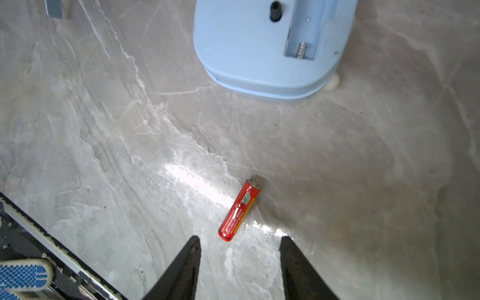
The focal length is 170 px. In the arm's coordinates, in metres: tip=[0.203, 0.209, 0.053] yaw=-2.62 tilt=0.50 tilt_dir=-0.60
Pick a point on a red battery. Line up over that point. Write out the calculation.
Red battery: pixel (250, 190)
Going straight down, the gripper lands at: (252, 214)
Gap right in the picture ~ 0.000 m
Gap up in the picture ~ 0.021 m
Picture right, in the arm's axes = (cos(yaw), sin(yaw)) = (cos(-2.62), sin(-2.62)) = (-0.867, -0.498)
Picture up, in the arm's axes = (-sin(yaw), cos(yaw)) = (0.498, -0.867)
Move = gap right * picture right + gap up * picture up = 0.000 * (-0.867, -0.498) + 0.021 * (0.498, -0.867) = (0.010, -0.018) m
Target = tip + move = (0.203, 0.209) + (0.010, -0.018) = (0.213, 0.191) m
Distance to move = sqrt(0.010**2 + (-0.018)**2) = 0.021 m
Lined up to begin with (within 0.02 m)? 0.021 >= 0.02, so no
